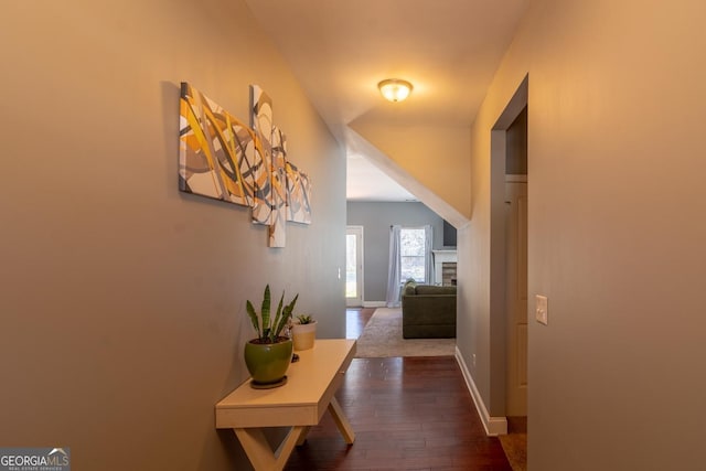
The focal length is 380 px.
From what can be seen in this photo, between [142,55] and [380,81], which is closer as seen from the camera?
[142,55]

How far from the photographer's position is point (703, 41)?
2.54ft

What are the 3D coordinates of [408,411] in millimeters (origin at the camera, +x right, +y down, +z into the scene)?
(470, 1489, 3199)

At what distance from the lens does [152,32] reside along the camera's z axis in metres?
1.21

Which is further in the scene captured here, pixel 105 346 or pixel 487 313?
pixel 487 313

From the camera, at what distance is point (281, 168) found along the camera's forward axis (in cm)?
237

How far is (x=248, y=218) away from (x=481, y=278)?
2.16 metres

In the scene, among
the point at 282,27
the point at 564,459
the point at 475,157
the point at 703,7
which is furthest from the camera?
the point at 475,157

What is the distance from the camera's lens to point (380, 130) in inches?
159

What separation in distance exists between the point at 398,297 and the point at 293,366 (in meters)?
7.52

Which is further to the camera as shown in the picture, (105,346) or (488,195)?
(488,195)

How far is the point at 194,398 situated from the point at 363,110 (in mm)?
2850

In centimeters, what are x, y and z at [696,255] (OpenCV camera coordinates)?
(72, 4, 79)

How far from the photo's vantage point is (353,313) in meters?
8.55

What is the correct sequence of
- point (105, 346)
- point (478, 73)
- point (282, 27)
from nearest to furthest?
point (105, 346)
point (282, 27)
point (478, 73)

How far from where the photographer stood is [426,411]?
3203 millimetres

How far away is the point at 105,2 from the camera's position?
1.01m

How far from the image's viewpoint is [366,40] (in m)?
2.32

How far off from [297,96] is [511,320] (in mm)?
2439

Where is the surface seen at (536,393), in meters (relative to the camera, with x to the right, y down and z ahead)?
(0.84, 0.72, 1.73)

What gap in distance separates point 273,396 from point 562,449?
46.1 inches

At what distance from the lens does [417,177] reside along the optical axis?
13.1ft

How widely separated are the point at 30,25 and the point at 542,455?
87.8 inches
